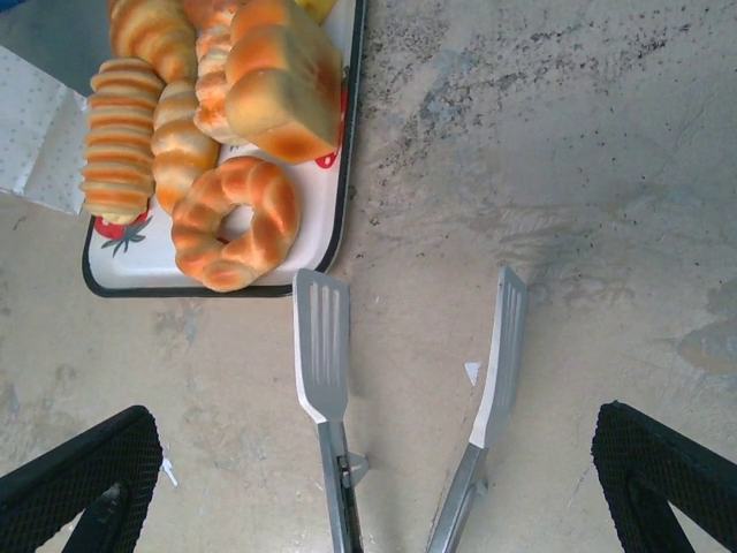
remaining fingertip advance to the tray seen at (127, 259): 29.1 cm
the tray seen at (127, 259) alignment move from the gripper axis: left 22.3 cm, then down 10.3 cm
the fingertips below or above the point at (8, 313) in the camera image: below
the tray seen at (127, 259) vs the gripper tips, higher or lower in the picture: higher
